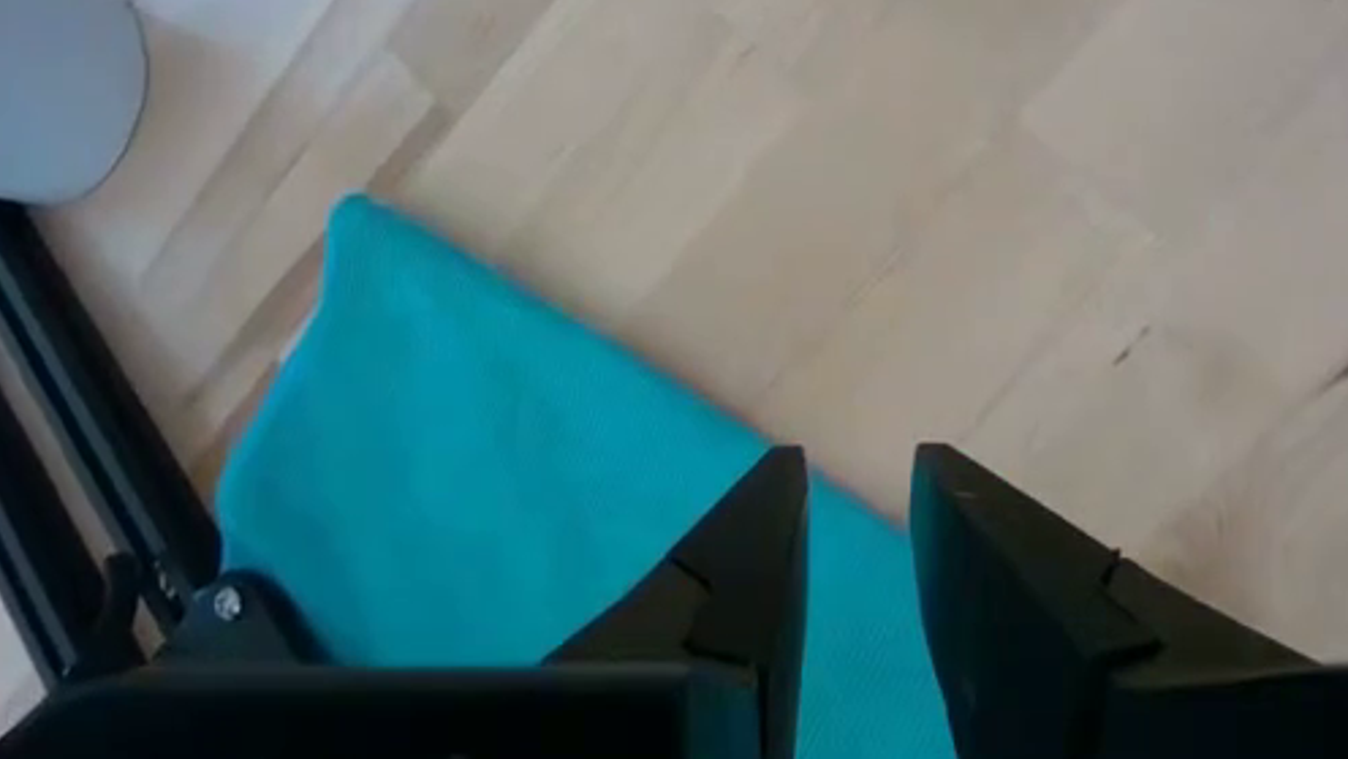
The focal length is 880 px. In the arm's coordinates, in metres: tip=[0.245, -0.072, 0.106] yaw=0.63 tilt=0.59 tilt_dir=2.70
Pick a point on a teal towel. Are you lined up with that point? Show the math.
Teal towel: at (474, 507)
Where the gripper would land: (950, 485)
Error right in the picture ≈ -0.141 m
Error up in the picture ≈ -0.006 m
Picture right, in the arm's axes = (cos(yaw), sin(yaw)) = (cos(0.63), sin(0.63)) = (0.808, 0.589)
Picture up, in the arm's axes = (-sin(yaw), cos(yaw)) = (-0.589, 0.808)
Move = error right × picture right + error up × picture up = -0.141 × (0.808, 0.589) + (-0.006) × (-0.589, 0.808) = (-0.110, -0.088) m
New position = tip + move = (0.245, -0.072) + (-0.110, -0.088) = (0.135, -0.160) m
Length of the move = √((-0.110)² + (-0.088)²) = 0.141 m
Lined up (within 0.02 m)? 0.141 ≥ 0.02, so no
